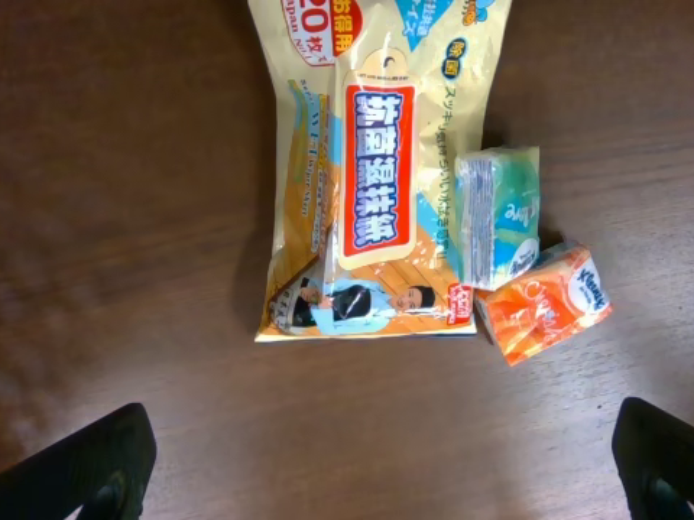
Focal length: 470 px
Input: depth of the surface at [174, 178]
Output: 26.9 centimetres
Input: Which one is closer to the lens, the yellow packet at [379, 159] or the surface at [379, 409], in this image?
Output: the yellow packet at [379, 159]
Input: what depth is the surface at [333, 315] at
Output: 25.6 centimetres
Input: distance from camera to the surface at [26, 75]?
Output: 25.0 centimetres
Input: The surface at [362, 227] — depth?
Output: 24.4 centimetres
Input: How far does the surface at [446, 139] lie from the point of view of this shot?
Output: 24.9 centimetres
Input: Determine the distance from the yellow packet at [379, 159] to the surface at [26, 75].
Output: 18.4 centimetres
